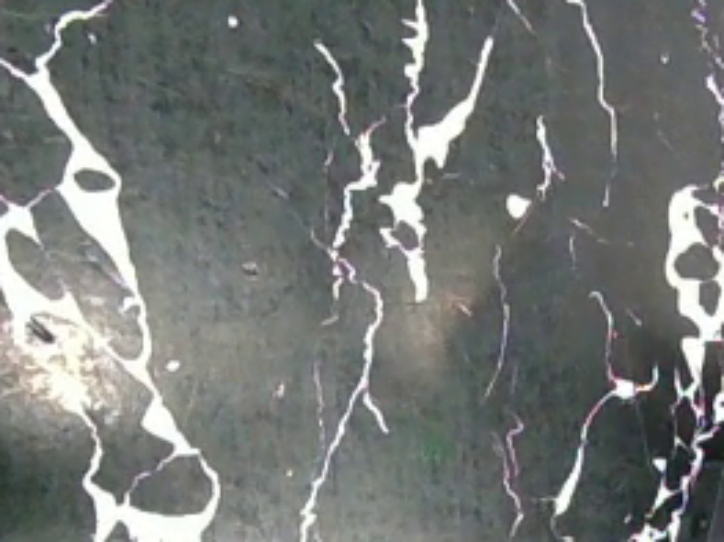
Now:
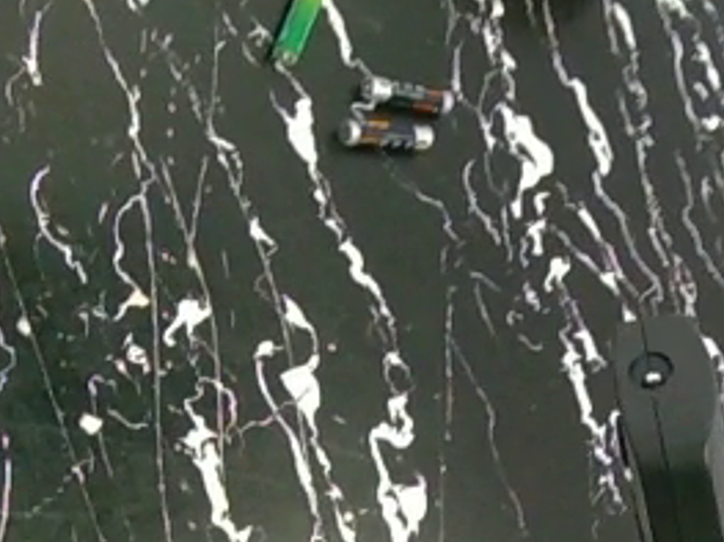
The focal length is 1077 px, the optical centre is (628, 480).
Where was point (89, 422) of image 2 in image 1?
out of view
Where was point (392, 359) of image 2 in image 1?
out of view
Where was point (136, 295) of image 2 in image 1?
out of view
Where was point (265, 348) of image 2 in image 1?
out of view
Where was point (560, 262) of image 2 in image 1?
out of view
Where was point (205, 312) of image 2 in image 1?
out of view
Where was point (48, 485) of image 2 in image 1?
out of view
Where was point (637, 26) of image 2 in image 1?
out of view
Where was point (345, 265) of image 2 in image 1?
out of view
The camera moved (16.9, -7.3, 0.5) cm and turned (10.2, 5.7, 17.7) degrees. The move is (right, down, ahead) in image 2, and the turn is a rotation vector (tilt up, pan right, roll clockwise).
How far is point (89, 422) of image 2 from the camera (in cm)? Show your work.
Match in image 1: out of view, so can't triangulate
Depth ≈ 34.9 cm
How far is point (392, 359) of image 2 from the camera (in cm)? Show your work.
Match in image 1: out of view, so can't triangulate
Depth ≈ 44.1 cm
